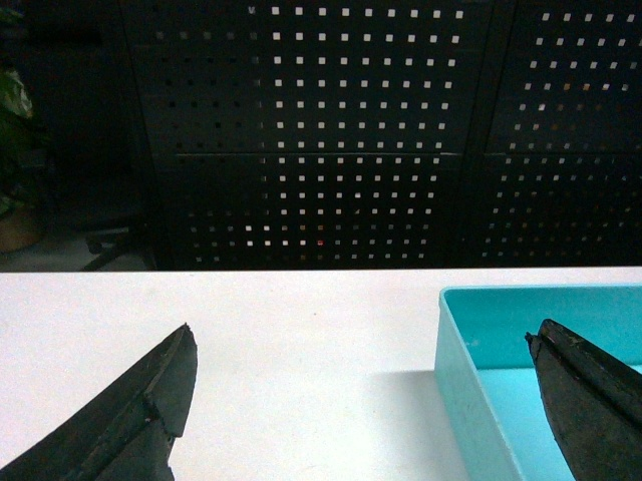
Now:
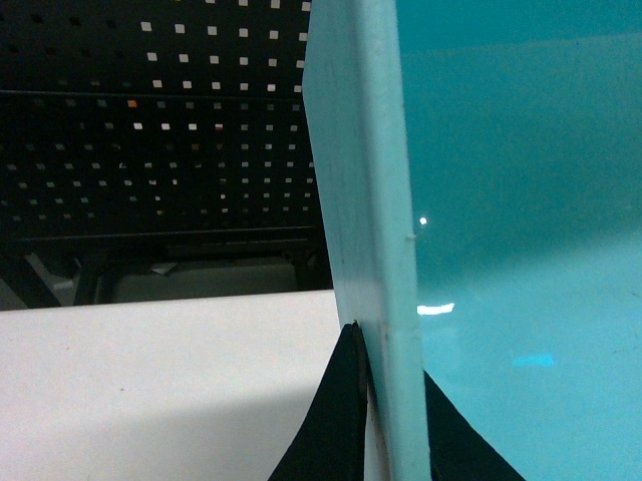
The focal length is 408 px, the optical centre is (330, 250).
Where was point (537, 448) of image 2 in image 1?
out of view
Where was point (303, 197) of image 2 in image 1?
[425, 232]
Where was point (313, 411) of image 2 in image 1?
on the gripper
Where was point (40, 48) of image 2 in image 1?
[262, 114]
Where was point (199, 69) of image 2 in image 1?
[357, 122]
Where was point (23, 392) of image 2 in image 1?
[259, 299]
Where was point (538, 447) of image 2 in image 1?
out of view
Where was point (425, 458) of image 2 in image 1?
on the gripper
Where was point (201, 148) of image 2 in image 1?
[350, 185]
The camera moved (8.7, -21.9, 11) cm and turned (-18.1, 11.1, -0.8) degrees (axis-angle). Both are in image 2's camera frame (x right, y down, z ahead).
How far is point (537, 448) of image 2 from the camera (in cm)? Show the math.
In image 1: out of view, so can't triangulate
Estimated depth ~ 15.3 cm
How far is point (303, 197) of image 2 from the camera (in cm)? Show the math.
In image 1: (425, 232)
Lens distortion: small
Corrected for the turn = (425, 232) rotated by (18.1, -11.1, 0.8) degrees = (348, 99)
Parallax in y = 99 - 197 = -98 px
Pixels from centre = 99 - 250 = -151 px
Depth = (focal length * move down - pixels from centre * move ahead) / parallax = (408 * (-21.9) - (-151) * 11) / (-98) = (-8935.2 - (-1661)) / (-98) = -7274.2 / (-98) = 74.2 cm
